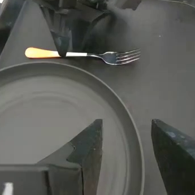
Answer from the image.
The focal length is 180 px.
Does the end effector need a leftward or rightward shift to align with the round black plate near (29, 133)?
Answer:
Left for the round black plate near (29, 133).
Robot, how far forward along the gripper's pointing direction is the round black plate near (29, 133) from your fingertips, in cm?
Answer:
That'd be 10.9 centimeters.
